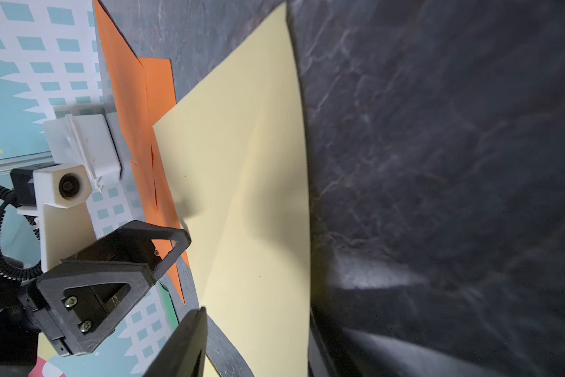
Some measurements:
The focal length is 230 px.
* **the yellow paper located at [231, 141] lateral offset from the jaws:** 0.010 m to the left
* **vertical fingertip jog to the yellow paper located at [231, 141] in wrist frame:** 0.062 m up
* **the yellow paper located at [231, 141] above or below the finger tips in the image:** above
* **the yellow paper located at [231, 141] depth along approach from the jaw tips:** 0.046 m
